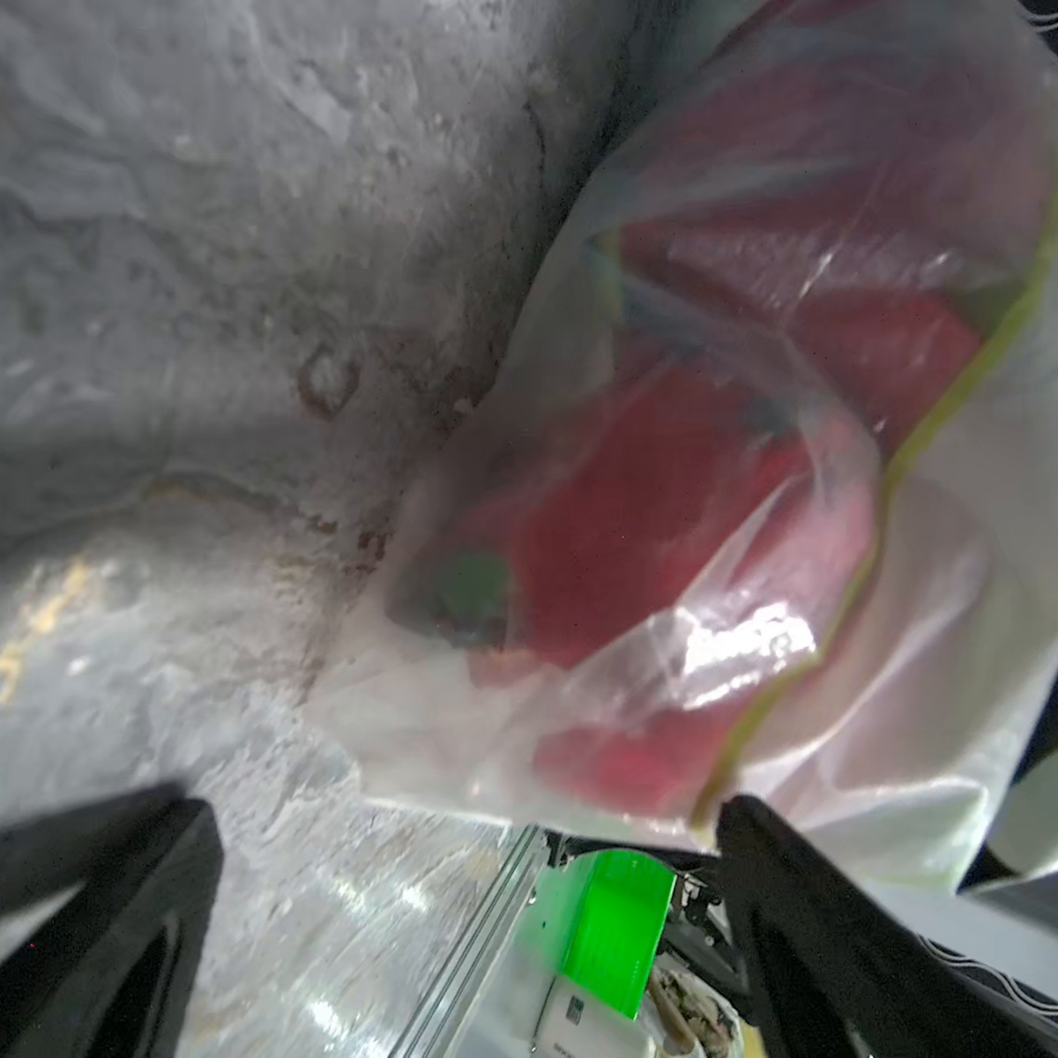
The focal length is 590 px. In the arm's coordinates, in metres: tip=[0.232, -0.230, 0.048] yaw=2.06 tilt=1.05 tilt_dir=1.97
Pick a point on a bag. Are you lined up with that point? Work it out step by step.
Bag: at (823, 460)
Where the gripper would land if lowered vertically: (289, 726)
Error right in the picture: about 0.050 m
Error up in the picture: about 0.049 m
Picture right, in the arm's axes = (cos(yaw), sin(yaw)) = (cos(2.06), sin(2.06)) = (-0.470, 0.883)
Picture up, in the arm's axes = (-sin(yaw), cos(yaw)) = (-0.883, -0.470)
Move = error right * picture right + error up * picture up = 0.050 * (-0.470, 0.883) + 0.049 * (-0.883, -0.470) = (-0.067, 0.021) m
New position = tip + move = (0.232, -0.230) + (-0.067, 0.021) = (0.165, -0.209) m
Length of the move = sqrt((-0.067)^2 + 0.021^2) = 0.070 m
Lined up (within 0.02 m)? 0.070 >= 0.02, so no
